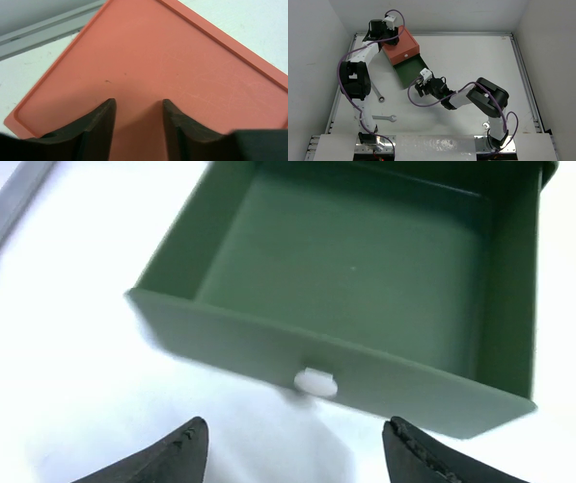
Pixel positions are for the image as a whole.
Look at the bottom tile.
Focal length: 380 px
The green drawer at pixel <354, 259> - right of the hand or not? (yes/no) yes
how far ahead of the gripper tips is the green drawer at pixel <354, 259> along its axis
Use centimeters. 14.6cm
